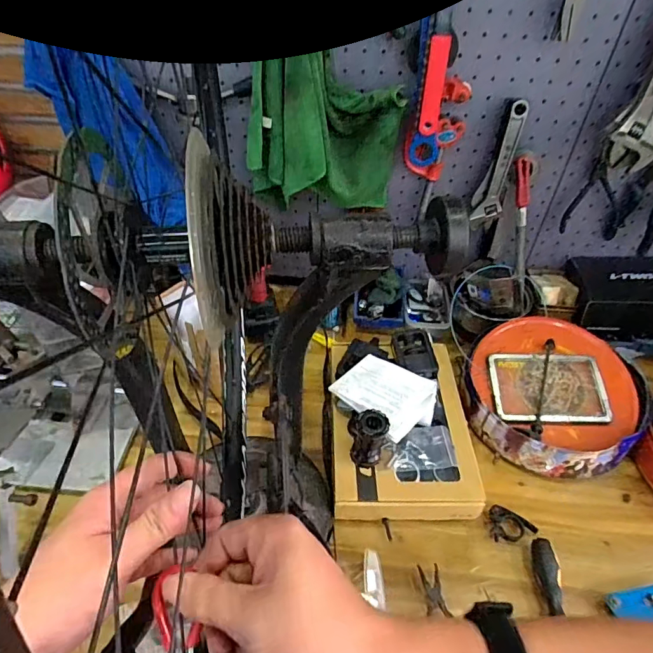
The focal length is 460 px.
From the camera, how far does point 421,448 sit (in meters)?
0.723

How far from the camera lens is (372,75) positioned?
75.4cm

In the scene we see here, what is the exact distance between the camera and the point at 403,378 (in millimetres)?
734

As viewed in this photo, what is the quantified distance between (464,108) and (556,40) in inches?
6.03

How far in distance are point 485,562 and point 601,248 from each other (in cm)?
63.4

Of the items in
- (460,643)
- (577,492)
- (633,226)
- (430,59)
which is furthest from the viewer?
(633,226)

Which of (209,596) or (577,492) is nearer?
(209,596)

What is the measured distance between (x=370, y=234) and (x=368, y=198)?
1.826 ft

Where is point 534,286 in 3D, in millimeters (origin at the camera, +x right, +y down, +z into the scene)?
(405, -79, 893)

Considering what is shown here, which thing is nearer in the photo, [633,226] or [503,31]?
[503,31]

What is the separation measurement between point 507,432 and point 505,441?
25 mm

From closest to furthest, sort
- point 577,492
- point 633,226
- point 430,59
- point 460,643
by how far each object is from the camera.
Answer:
1. point 460,643
2. point 430,59
3. point 577,492
4. point 633,226

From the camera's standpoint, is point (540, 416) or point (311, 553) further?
point (540, 416)

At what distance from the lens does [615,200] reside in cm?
84.0

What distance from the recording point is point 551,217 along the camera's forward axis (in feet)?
2.922

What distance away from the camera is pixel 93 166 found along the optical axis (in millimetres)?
848

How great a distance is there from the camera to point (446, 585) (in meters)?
0.646

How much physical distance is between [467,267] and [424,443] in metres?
0.405

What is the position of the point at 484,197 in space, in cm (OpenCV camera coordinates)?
(29.2, -23.8, 84.7)

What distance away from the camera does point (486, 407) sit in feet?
2.509

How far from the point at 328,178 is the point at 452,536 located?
626mm

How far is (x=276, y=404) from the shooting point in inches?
17.81

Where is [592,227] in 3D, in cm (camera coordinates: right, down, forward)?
(51.8, -19.2, 89.0)
